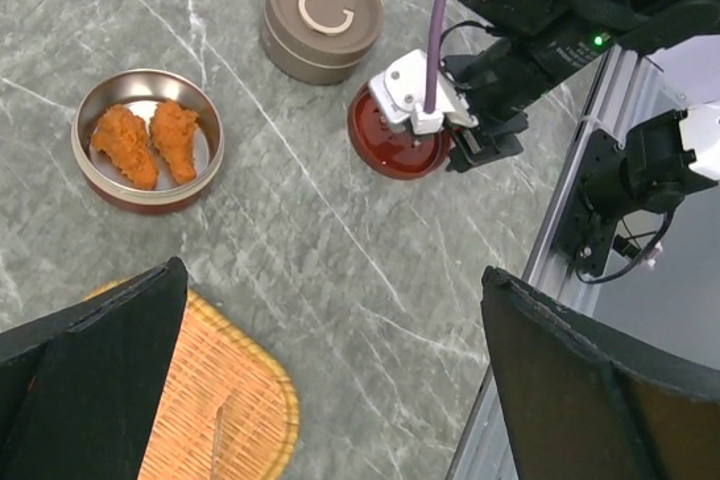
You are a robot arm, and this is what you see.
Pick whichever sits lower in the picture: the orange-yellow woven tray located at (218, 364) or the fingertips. the orange-yellow woven tray located at (218, 364)
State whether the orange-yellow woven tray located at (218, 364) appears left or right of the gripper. left
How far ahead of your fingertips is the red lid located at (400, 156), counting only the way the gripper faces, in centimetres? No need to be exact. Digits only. 31
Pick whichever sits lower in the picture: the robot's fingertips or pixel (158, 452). pixel (158, 452)
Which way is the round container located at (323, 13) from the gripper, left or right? left
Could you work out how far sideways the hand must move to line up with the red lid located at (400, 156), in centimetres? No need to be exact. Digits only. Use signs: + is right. +5
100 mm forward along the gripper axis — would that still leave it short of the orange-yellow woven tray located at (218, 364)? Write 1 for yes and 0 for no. 0
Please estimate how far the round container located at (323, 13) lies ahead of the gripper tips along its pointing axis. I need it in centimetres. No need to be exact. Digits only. 38
